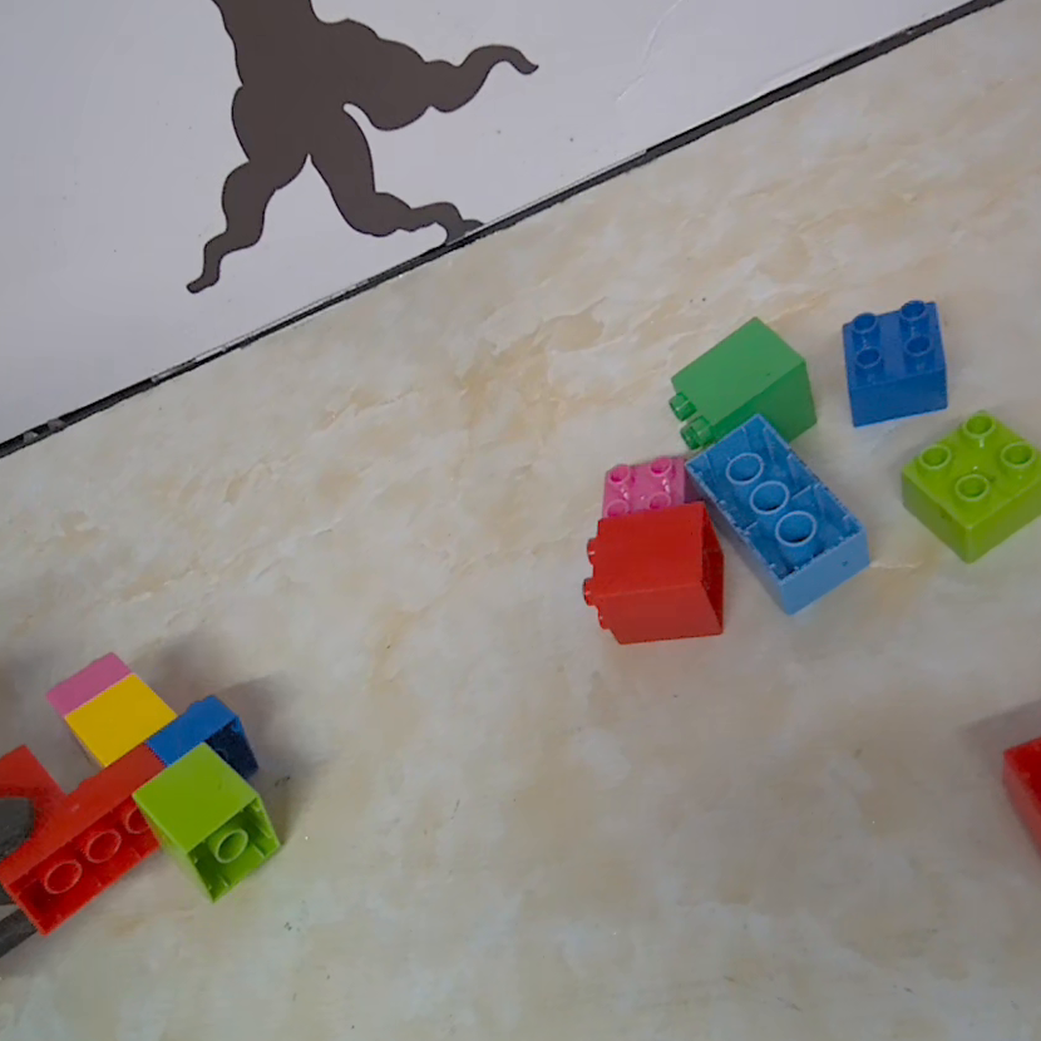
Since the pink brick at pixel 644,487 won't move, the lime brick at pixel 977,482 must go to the left in the image to meet it.
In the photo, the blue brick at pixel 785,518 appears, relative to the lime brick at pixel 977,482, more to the left.
